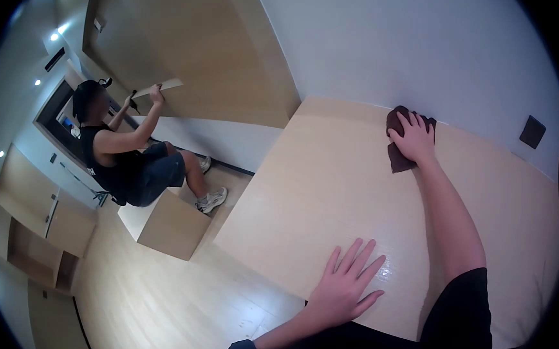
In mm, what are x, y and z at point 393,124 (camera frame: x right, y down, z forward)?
(266, -118, 396)

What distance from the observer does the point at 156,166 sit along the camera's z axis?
97.5cm

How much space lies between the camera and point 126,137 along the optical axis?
693mm

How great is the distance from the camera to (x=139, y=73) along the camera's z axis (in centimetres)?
114.7

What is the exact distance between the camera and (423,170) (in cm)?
29.5

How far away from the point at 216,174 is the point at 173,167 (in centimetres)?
58.6

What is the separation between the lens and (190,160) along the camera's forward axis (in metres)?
1.07

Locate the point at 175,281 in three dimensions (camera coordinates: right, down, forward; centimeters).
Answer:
(-71.5, 73.5, 107.9)

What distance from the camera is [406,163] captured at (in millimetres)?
353

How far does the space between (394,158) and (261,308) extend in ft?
3.29

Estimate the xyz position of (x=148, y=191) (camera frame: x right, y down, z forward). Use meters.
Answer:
(-0.730, 0.091, 0.931)

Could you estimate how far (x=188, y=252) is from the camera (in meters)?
1.20

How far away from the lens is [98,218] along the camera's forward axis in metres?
1.66

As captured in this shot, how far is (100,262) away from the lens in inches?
46.36

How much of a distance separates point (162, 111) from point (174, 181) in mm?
480

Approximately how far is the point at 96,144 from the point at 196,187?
66.7 cm
